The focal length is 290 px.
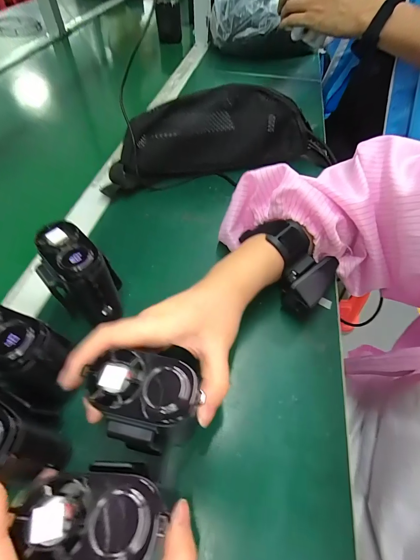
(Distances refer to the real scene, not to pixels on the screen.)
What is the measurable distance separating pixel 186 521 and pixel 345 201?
0.28 m

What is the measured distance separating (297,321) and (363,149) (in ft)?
0.61

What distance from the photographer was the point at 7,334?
18.6 centimetres

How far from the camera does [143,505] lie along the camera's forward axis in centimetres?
13.4

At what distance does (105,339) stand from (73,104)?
1.17 metres

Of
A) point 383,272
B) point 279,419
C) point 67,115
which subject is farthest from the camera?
point 67,115

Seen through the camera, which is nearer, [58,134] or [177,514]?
[177,514]

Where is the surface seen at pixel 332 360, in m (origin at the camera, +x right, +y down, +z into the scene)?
(0.112, 0.074, 0.263)

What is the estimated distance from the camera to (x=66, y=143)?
1.18 meters

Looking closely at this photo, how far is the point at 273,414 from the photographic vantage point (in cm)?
23.6

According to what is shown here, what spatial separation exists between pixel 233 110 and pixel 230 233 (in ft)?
0.66

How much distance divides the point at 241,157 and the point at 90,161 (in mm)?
1054

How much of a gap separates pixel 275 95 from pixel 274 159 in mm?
86

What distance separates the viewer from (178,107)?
392 millimetres

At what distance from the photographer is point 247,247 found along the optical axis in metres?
0.28

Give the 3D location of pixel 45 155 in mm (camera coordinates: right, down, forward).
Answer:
(-672, -508, 1200)

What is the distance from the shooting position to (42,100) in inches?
40.36

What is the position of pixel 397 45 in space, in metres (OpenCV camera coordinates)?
(0.318, -0.396, 0.494)

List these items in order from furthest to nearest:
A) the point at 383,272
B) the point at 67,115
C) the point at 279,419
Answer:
the point at 67,115 → the point at 383,272 → the point at 279,419

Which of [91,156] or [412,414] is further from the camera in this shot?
[91,156]

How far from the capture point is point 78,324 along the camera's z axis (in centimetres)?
28.0

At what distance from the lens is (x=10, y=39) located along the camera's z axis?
87.1cm

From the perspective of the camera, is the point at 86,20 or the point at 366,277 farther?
the point at 86,20
